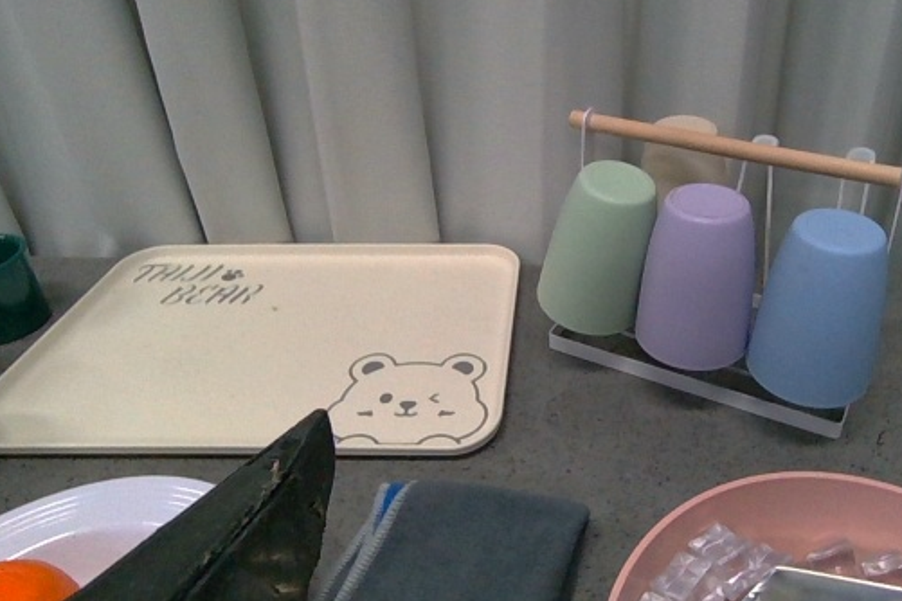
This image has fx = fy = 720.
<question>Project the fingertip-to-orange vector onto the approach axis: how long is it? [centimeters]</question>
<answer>~14.1 centimetres</answer>
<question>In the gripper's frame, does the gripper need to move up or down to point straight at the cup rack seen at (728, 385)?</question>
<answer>down</answer>
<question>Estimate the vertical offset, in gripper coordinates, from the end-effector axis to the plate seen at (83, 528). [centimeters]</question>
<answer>26.4 centimetres down</answer>
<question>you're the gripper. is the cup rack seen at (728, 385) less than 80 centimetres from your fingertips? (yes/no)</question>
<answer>yes</answer>
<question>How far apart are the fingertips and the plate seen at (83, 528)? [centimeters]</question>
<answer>~43.4 centimetres</answer>
